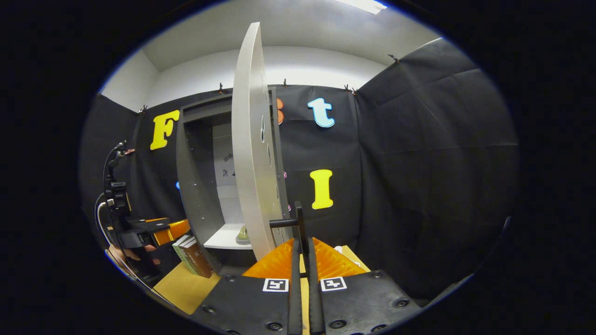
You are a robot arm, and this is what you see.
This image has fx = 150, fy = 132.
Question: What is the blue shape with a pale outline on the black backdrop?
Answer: It is a lowercase letter t.

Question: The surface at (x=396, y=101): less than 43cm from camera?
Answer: Nope

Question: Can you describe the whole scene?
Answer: A grey cabinet stands with its door open in front of black fabric decorated with colourful letters. A gripper with black and orange parts reaches in from the bottom, and another robot arm is on the left. Some books stand upright near the cabinet.

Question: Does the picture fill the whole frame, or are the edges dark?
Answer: The edges are dark, with the wide-angle view showing inside a rounded area surrounded by black.

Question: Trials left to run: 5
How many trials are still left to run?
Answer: There are 5 trials left to run.

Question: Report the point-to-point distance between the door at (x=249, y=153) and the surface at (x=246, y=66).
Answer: 10.1cm

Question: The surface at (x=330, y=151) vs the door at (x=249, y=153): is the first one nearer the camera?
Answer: Nope

